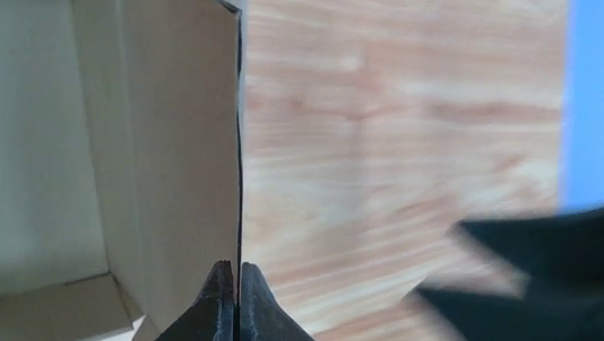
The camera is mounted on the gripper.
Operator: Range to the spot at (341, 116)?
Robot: 41.7 centimeters
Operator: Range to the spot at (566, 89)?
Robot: 64.7 centimeters
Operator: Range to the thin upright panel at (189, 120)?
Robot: 15.2 centimeters
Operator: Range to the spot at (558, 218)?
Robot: 30.0 centimeters
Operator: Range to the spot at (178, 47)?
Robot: 15.0 centimeters
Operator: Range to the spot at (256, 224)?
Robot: 36.8 centimeters
